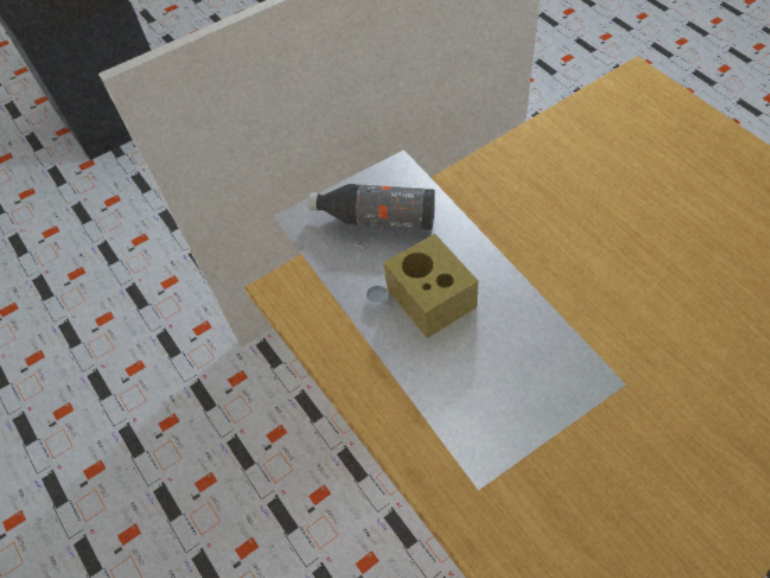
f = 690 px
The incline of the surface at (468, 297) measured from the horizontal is 90 deg.
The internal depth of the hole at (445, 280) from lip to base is 3 cm.
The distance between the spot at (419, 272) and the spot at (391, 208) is 12 cm.
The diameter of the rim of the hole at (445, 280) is 3 cm.
